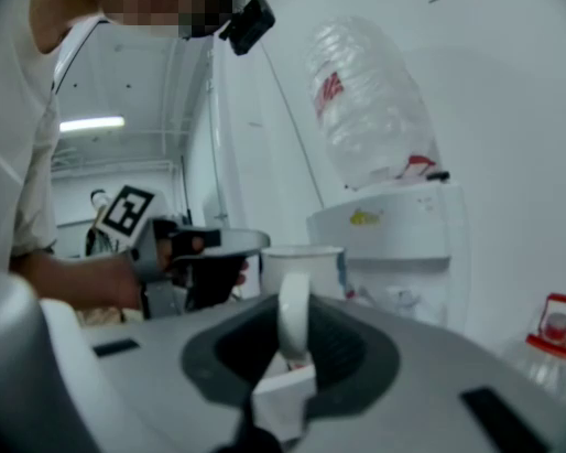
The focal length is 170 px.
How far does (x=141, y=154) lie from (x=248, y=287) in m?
4.281

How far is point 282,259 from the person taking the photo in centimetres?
11.2

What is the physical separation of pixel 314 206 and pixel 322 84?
44.5 centimetres

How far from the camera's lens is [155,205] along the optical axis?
152 mm

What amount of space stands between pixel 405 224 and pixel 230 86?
1.066m

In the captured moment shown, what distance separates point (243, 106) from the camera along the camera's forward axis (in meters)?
0.775

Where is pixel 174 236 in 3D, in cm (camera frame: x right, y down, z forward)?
(-11.4, 1.1, 15.8)

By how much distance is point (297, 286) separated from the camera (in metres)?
0.101

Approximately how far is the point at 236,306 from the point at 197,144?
2.782m

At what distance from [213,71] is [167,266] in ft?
3.627

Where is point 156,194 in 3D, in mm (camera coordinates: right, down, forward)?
(-138, -33, 156)

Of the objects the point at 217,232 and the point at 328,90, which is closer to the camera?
the point at 217,232

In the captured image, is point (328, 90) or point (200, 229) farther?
point (328, 90)

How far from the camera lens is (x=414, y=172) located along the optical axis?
23.9cm

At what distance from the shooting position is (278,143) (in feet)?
2.516

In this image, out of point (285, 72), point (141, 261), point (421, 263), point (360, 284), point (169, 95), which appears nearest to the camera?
point (141, 261)

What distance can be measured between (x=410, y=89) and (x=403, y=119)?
0.106m

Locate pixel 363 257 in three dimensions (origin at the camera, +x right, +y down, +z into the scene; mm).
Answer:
(137, 54, 263)

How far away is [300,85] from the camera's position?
0.592 meters

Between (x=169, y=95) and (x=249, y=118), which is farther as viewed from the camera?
(x=169, y=95)

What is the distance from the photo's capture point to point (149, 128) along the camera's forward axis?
2.527m

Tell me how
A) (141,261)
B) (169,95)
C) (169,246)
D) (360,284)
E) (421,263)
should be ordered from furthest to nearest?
(169,95)
(360,284)
(421,263)
(169,246)
(141,261)

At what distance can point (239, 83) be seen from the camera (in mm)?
767
